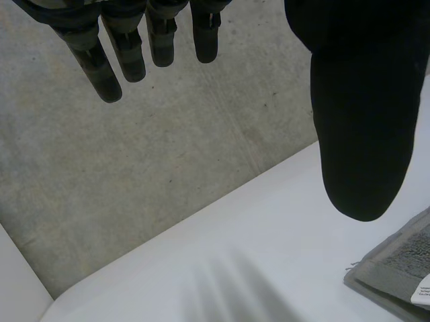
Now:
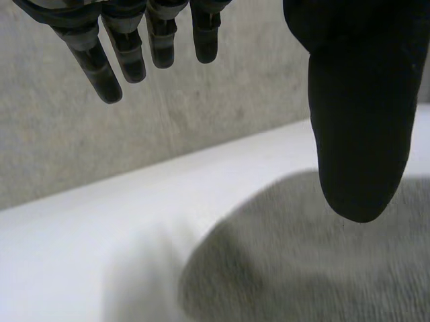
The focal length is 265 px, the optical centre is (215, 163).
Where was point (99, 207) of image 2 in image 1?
[210, 237]
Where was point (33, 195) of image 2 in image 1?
[139, 239]
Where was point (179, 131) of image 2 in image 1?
[257, 147]
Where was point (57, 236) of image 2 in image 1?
[184, 272]
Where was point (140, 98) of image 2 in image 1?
[213, 125]
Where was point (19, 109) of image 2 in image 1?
[113, 162]
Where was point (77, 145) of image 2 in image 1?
[167, 184]
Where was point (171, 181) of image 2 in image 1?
[271, 196]
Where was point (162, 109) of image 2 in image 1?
[235, 129]
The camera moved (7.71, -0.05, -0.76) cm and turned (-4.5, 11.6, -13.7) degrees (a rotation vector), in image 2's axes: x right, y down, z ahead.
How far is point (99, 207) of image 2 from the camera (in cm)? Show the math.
Match in image 1: (210, 237)
Lens distortion: small
With the camera's turn undone = (210, 237) rotated by (4.5, -11.6, 13.7) degrees = (141, 207)
Shift in x = 141 - 99 = 42 px
Pixels from centre = 141 - 215 = -74 px
Depth = (focal length * move right - pixels from centre * move ahead) / shift = (265 * 7.71 - (-74) * (-0.76)) / 42 = (2043.15 - 56.24) / 42 = 1986.91 / 42 = 47.3 cm
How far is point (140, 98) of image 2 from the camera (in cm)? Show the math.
Match in image 1: (213, 125)
Lens distortion: small
With the camera's turn undone = (213, 125) rotated by (4.5, -11.6, 13.7) degrees = (171, 97)
Shift in x = 171 - 140 = 31 px
Pixels from centre = 171 - 215 = -44 px
Depth = (focal length * move right - pixels from centre * move ahead) / shift = (265 * 7.71 - (-44) * (-0.76)) / 31 = (2043.15 - 33.44) / 31 = 2009.71 / 31 = 64.8 cm
